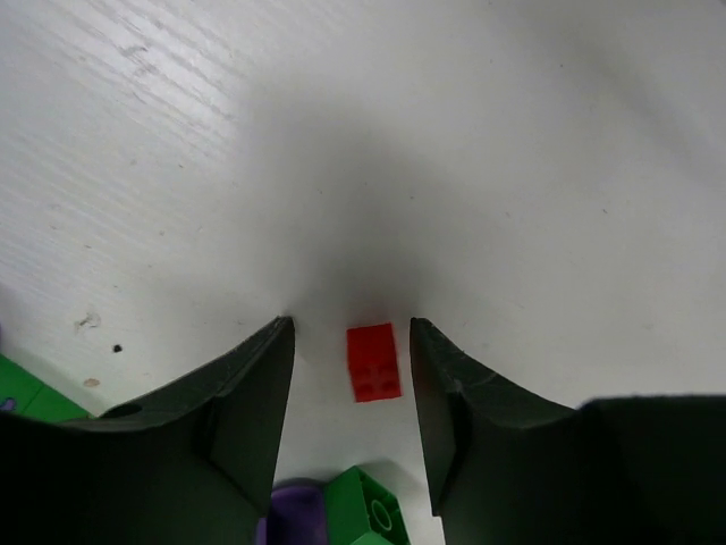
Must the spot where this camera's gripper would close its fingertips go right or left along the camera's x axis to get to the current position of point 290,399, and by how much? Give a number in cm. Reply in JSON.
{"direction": "left", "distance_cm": 2.3}

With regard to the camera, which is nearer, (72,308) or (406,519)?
(72,308)

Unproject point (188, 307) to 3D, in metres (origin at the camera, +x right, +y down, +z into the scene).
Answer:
(-0.058, 0.009, 0.145)

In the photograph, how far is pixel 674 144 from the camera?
12.7cm

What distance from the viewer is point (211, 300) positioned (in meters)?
0.144

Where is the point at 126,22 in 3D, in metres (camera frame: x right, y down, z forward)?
(-0.057, -0.061, 0.104)

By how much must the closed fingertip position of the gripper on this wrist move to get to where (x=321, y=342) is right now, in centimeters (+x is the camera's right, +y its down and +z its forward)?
(-1.0, 0.6, 0.6)

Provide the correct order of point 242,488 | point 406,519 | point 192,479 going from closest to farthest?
point 192,479
point 242,488
point 406,519

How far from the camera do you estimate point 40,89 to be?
0.110 m

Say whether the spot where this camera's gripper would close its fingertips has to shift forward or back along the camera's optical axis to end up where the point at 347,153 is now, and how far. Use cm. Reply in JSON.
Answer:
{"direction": "back", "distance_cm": 2.7}

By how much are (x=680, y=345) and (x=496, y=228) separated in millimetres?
93

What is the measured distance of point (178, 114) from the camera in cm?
11.5

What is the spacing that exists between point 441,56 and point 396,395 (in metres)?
0.105

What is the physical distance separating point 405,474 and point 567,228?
0.410 ft

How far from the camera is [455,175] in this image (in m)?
0.128

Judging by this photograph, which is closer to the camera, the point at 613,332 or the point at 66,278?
the point at 66,278

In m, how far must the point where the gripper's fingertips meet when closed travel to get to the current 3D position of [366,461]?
0.074

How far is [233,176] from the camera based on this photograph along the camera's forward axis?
124mm

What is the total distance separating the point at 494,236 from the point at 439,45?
57 mm

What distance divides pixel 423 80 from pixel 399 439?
13.7 centimetres

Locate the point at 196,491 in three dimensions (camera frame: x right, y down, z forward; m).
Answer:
(-0.027, 0.033, 0.069)

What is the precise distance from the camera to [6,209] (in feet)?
0.410

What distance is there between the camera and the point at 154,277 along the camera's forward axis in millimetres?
139

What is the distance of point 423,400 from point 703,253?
4.29 inches

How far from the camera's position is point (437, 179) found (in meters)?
0.128

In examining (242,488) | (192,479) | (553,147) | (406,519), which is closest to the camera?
(192,479)
